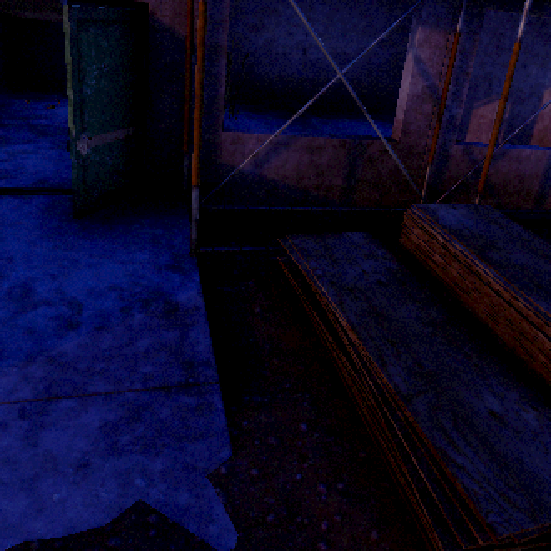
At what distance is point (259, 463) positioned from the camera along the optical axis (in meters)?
4.33

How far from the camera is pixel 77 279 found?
244 inches

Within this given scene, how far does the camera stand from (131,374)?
199 inches

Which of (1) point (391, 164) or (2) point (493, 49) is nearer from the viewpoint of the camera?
(1) point (391, 164)

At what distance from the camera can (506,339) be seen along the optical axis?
5039 millimetres

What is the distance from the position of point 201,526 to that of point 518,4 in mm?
8480

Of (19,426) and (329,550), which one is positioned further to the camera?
(19,426)

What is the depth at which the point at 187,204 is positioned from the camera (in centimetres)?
836

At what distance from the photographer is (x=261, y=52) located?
1502 centimetres

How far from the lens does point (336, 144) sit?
8397mm

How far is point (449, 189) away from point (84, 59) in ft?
19.9

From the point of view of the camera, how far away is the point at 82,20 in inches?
239

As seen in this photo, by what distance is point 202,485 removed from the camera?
4.17 metres

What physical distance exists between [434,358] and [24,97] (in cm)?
1243

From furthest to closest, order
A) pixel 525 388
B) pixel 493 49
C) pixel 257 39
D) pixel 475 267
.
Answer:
pixel 257 39
pixel 493 49
pixel 475 267
pixel 525 388

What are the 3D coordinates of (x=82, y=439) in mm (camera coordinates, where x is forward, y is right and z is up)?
(4414, -1474, -1253)

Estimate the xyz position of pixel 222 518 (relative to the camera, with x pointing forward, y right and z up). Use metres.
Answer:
(3.96, -0.35, -1.69)

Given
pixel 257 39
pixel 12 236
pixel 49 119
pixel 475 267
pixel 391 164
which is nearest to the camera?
pixel 475 267

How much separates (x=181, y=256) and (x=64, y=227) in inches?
63.3

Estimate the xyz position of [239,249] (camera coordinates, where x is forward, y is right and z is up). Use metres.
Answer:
(6.97, -0.44, 0.36)

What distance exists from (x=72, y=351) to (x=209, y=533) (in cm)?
225

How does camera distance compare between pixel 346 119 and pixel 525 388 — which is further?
pixel 346 119

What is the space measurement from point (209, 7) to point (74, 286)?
408 centimetres
